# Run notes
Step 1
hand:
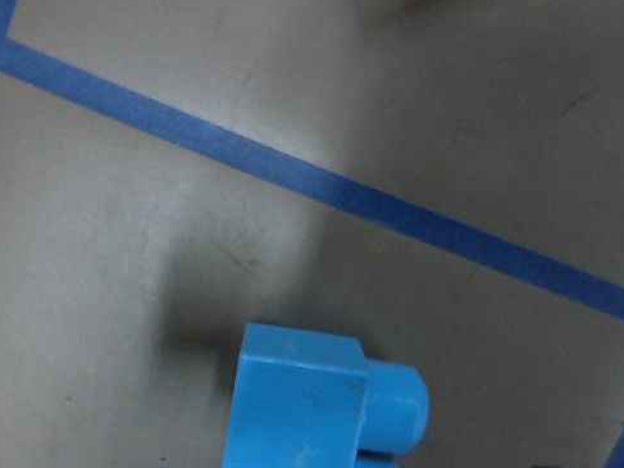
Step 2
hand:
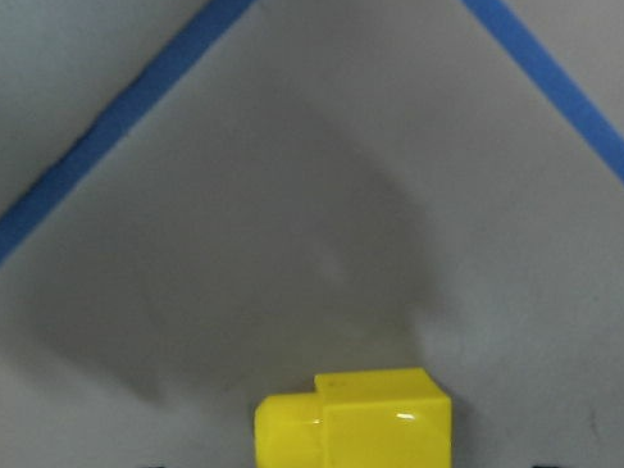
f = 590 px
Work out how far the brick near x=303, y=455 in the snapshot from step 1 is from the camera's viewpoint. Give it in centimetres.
I'd estimate 16.6 cm.
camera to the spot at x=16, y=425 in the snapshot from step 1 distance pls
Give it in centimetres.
Depth: 19.3 cm.
